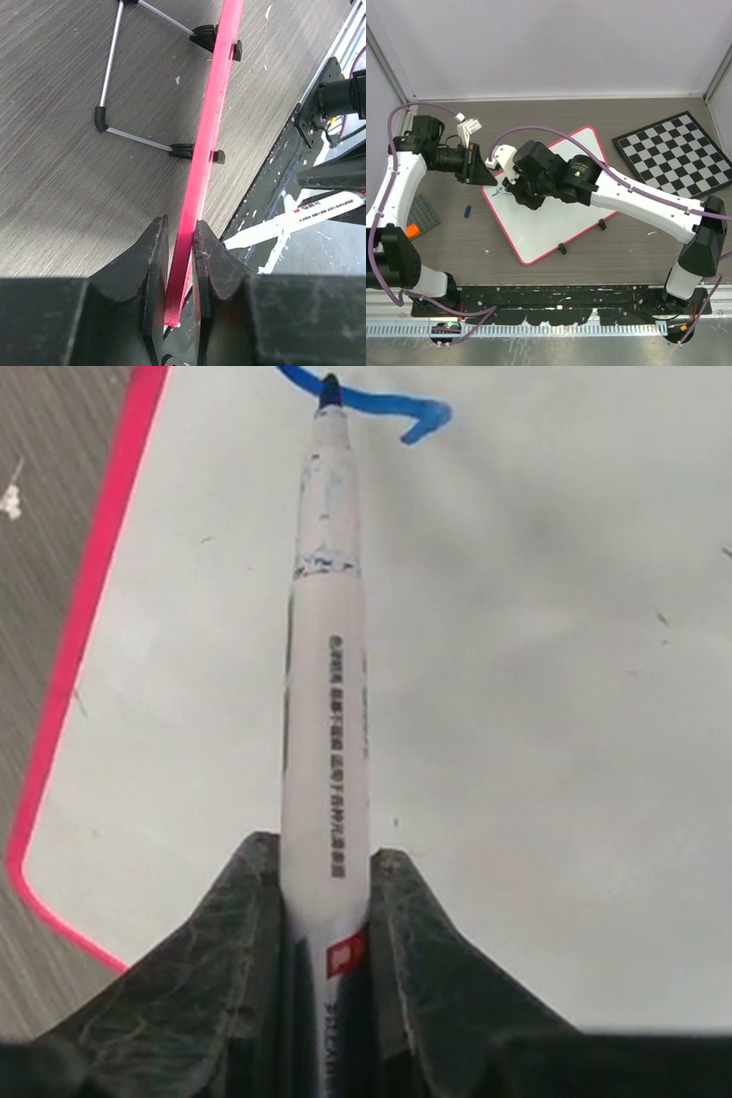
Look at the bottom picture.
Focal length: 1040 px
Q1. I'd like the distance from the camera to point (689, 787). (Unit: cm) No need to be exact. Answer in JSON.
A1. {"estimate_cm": 19}

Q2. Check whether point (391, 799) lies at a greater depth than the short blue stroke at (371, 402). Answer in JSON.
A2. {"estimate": true}

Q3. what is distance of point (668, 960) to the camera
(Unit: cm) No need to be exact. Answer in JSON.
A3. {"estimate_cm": 23}

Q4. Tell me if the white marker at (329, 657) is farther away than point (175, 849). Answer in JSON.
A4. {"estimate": false}

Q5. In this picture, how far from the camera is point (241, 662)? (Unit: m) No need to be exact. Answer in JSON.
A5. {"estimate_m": 0.22}

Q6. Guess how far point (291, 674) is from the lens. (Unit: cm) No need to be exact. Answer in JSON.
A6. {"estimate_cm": 13}

